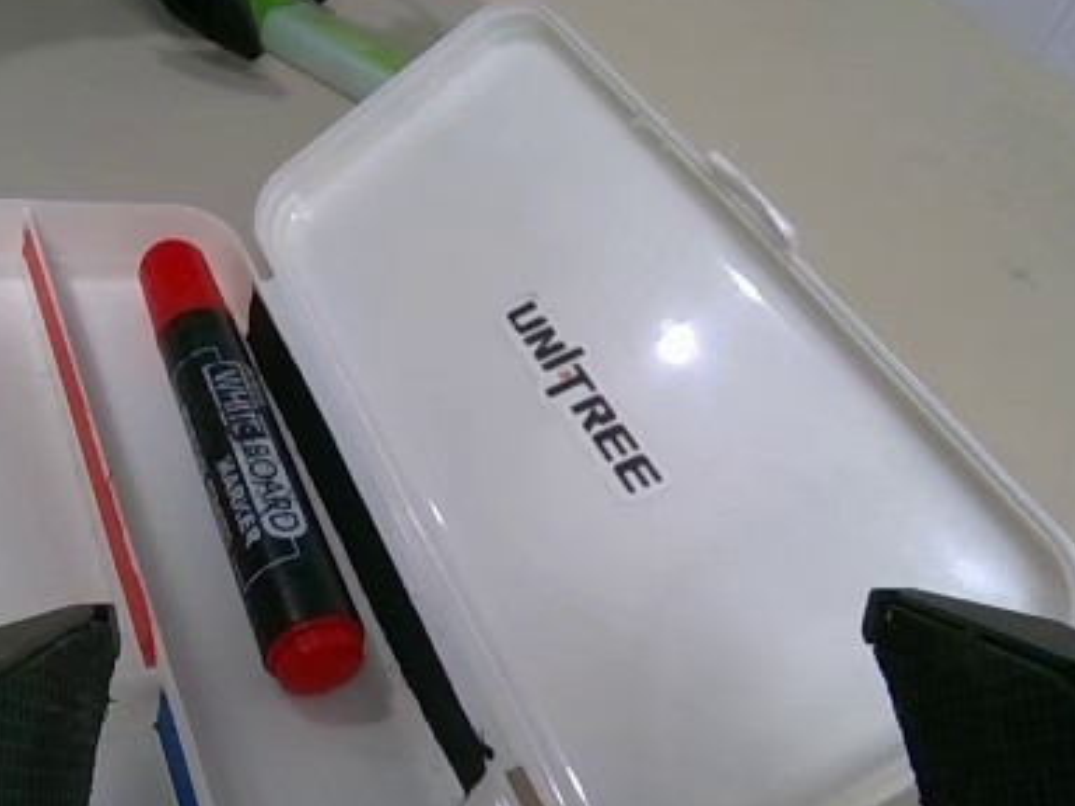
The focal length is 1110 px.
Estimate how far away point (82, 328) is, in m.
0.251
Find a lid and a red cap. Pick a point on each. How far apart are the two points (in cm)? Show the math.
Lid: pixel (639, 460), depth ≈ 19.0 cm
Red cap: pixel (317, 656), depth ≈ 19.4 cm
Difference across the image ≈ 6.5 cm
Depth difference = 19.4 − 19.0 = 0.4 cm
Straight-line distance = √(difference across the image² + depth difference²) = √(6.5² + 0.4²) = 6.5 cm
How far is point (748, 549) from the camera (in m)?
0.176
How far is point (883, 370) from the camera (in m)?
0.177
